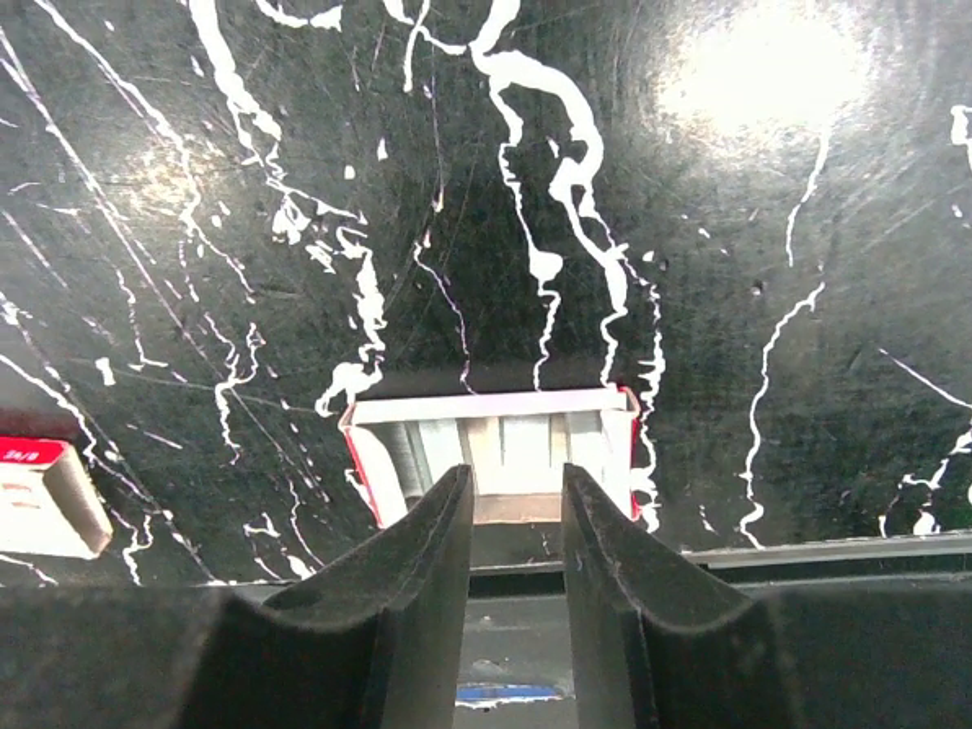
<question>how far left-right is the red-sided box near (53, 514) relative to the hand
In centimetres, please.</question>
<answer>13.0 cm left</answer>
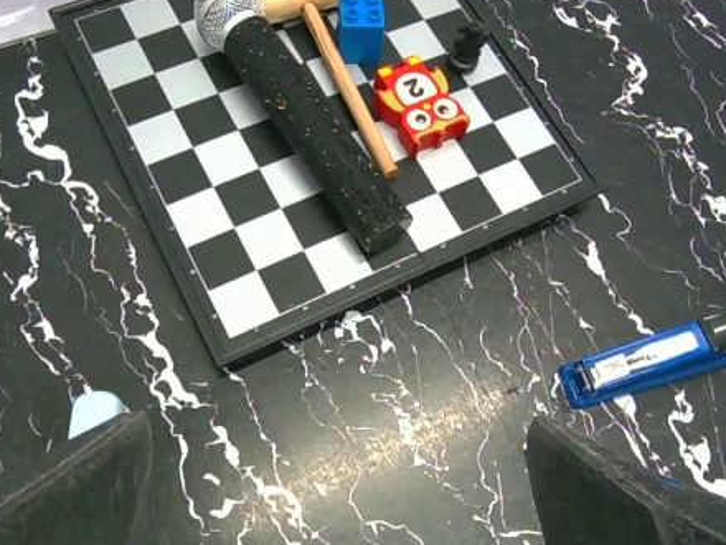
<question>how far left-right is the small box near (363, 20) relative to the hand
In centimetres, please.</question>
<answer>1.4 cm right</answer>
